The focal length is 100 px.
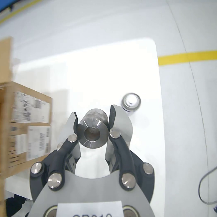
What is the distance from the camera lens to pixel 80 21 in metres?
1.168

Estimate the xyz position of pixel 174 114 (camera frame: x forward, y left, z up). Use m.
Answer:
(0.832, -0.523, -0.044)

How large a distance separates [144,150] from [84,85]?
28.2 cm

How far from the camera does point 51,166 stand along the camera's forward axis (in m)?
0.060

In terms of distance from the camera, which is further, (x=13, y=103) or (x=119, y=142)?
(x=13, y=103)

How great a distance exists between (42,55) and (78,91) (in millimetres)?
1236

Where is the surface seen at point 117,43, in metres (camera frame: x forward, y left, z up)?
(0.354, -0.032, 0.236)

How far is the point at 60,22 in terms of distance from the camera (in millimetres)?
1225

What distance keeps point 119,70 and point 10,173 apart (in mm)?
407

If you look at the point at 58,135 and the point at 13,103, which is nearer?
the point at 13,103

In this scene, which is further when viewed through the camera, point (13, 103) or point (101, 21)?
point (101, 21)

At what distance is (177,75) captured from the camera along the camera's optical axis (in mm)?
885

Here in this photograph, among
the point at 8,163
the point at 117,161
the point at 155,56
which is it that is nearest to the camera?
the point at 117,161

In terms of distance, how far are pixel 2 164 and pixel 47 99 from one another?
217 mm

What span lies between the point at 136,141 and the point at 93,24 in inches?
55.70

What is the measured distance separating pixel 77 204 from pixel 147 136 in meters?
0.285

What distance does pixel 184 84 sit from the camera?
0.863m

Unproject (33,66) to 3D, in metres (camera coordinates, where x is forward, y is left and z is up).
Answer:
(0.403, 0.338, 0.188)

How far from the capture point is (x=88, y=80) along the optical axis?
0.352 meters

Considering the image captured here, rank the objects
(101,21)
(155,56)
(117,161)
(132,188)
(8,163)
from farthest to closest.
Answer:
1. (101,21)
2. (155,56)
3. (8,163)
4. (117,161)
5. (132,188)

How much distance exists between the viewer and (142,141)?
0.984ft

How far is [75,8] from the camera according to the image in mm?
1232

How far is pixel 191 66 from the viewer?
0.885 metres
